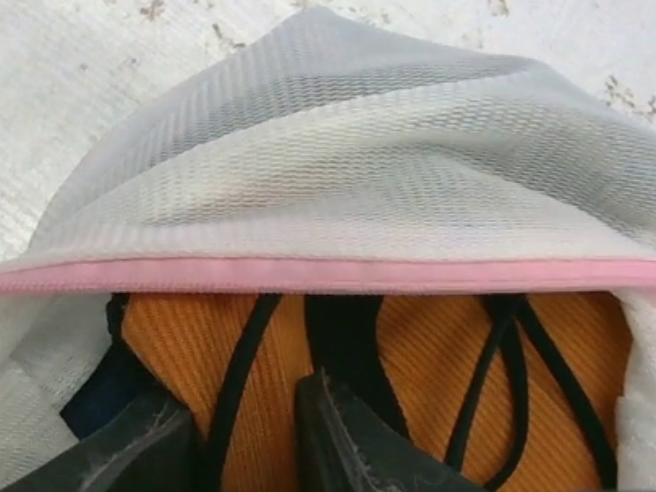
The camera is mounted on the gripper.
<question>How far is the spot at [276, 450] from me, looking through this camera? I need it in mm.</question>
<answer>128 millimetres</answer>
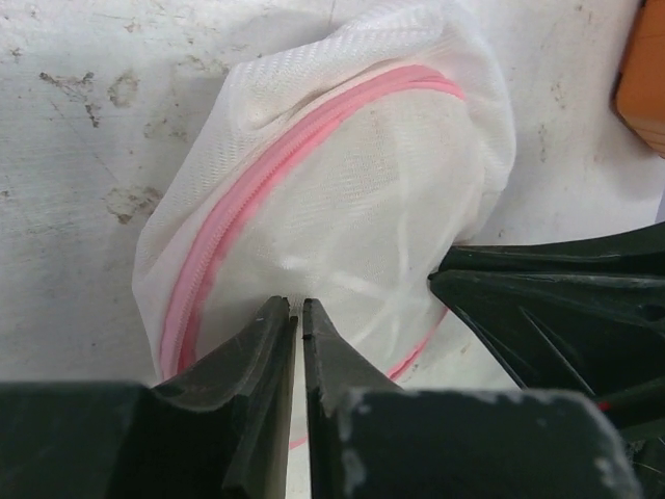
<question>How far is the spot at [87, 297] from me, looking through this camera? I need it in mm.</question>
<answer>129 millimetres</answer>
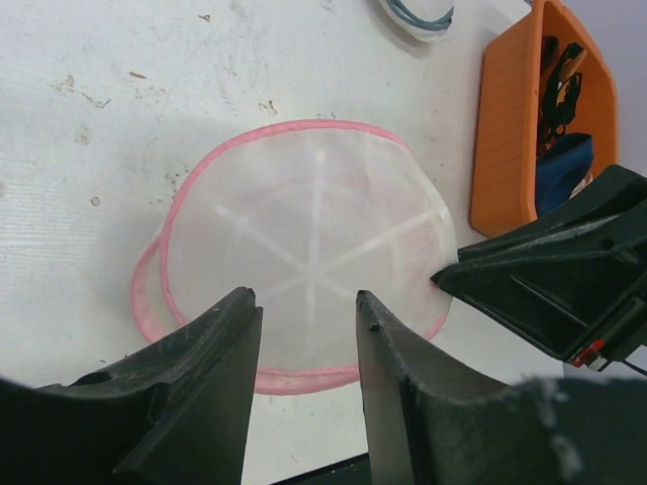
<question>How far is the spot at [322, 351] from me, looking through this camera? I need it in mm.</question>
<answer>239 millimetres</answer>
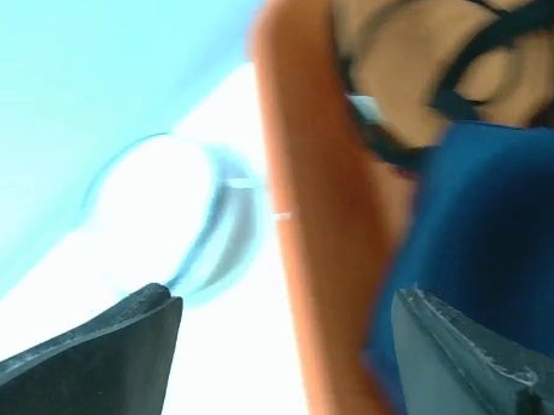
<question>How far is the spot at [482, 387] from me, looking through this camera? I need it in mm.</question>
<answer>81 millimetres</answer>
